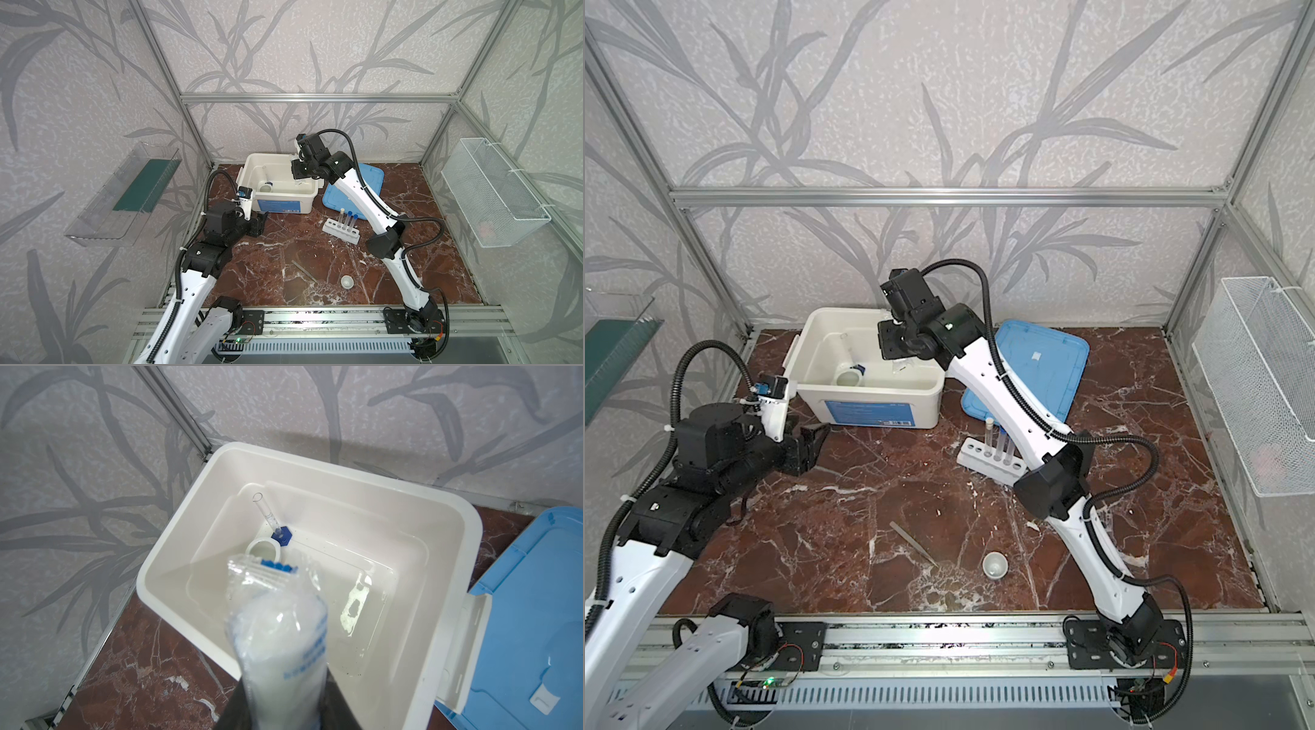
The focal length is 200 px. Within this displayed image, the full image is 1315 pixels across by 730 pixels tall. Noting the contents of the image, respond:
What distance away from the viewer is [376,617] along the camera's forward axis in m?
0.324

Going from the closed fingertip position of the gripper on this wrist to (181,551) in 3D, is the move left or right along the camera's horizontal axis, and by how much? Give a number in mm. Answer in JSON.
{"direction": "left", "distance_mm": 146}

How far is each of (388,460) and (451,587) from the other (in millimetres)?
302

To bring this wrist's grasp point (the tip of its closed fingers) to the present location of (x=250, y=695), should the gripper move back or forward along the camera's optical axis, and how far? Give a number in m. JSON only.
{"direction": "back", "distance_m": 0.025}

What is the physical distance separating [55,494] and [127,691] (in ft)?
1.240

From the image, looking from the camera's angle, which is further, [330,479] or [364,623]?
[364,623]

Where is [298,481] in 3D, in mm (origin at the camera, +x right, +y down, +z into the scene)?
(21, -89, 289)

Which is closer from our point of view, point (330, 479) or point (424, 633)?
point (424, 633)

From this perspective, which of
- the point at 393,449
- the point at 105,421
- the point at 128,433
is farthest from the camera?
the point at 128,433

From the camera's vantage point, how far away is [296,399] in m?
0.369

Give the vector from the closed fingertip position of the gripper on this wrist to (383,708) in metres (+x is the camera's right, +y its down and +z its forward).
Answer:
(0.093, 0.086, 0.094)

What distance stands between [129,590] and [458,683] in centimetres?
66.0

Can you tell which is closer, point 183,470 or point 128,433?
point 128,433

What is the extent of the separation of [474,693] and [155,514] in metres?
0.717

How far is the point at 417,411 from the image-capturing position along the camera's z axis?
0.995ft

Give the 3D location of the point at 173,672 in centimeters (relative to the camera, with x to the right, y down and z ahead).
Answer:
(-21.1, 22.0, 39.2)

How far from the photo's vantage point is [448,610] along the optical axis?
0.543ft

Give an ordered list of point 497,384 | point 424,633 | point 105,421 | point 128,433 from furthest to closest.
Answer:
point 128,433
point 105,421
point 497,384
point 424,633

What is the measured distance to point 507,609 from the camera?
286 mm

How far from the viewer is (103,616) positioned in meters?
0.519

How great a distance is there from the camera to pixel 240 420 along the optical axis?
0.473m

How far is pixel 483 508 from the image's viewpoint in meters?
0.341

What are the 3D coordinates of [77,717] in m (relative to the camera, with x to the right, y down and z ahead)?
(-0.418, 0.318, 0.414)

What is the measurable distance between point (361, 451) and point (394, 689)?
0.375 metres

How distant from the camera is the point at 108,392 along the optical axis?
0.402 m

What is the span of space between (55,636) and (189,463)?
49.0cm

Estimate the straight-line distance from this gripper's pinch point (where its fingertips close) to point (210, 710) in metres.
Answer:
0.354
